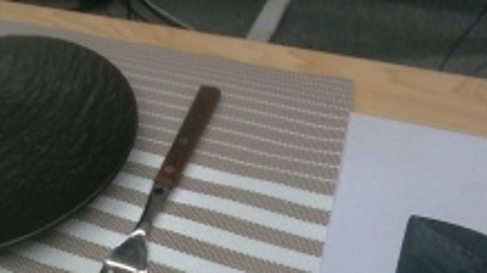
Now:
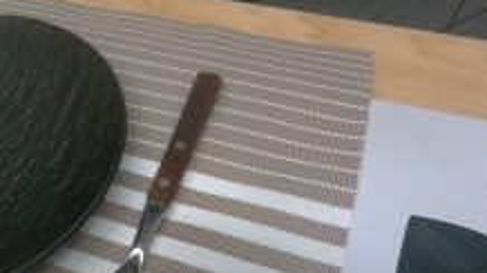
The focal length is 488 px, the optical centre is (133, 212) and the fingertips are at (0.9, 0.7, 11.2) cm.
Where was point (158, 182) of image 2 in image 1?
[164, 170]
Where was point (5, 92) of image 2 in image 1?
[32, 97]
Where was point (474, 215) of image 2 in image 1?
[441, 203]
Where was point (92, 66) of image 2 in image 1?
[109, 76]
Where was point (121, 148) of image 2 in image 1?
[131, 143]
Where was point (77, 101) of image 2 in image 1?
[94, 104]
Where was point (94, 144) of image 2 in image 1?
[109, 137]
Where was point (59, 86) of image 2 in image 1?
[79, 92]
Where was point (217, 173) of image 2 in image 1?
[215, 166]
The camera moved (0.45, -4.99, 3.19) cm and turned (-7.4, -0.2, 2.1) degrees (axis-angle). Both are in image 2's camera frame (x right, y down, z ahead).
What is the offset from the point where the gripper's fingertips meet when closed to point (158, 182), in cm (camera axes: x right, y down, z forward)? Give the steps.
Match in image 1: (164, 170)
Lens distortion: small
With the camera's turn undone = (164, 170) rotated by (7.4, 0.2, -2.1) degrees = (164, 104)
Parallax in y = 104 - 182 = -78 px
Pixels from centre = 104 - 212 = -108 px
Depth = (focal length · move down - pixels from centre · move ahead) / parallax = (488 · (-4.99) - (-108) · 3.19) / (-78) = (-2435.12 - (-344.52)) / (-78) = -2090.6 / (-78) = 26.8 cm
Right of the camera = (x - centre x) · depth / focal length = (158 - 133) · 26.8 / 488 = 1.4 cm
Down from the camera = (y - centre y) · depth / focal length = (182 - 212) · 26.8 / 488 = -1.6 cm
Offset = (right, down, depth) - fingertips = (1.4, -1.6, 26.8) - (0.9, 0.7, 11.2) = (0.5, -2.3, 15.6) cm
Between the fingers? no
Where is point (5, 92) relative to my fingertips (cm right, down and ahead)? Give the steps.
Match in image 1: (32, 97)
Lens distortion: small
With the camera's turn undone = (32, 97) rotated by (7.4, 0.2, -2.1) degrees = (24, 32)
Parallax in y = 32 - 92 = -60 px
Pixels from centre = 32 - 212 = -180 px
Depth = (focal length · move down - pixels from centre · move ahead) / parallax = (488 · (-4.99) - (-180) · 3.19) / (-60) = (-2435.12 - (-574.2)) / (-60) = -1860.92 / (-60) = 31.0 cm
Right of the camera = (x - centre x) · depth / focal length = (5 - 133) · 31.0 / 488 = -8.1 cm
Down from the camera = (y - centre y) · depth / focal length = (92 - 212) · 31.0 / 488 = -7.6 cm
Offset = (right, down, depth) - fingertips = (-8.1, -7.6, 31.0) - (0.9, 0.7, 11.2) = (-9.0, -8.3, 19.8) cm
Between the fingers? no
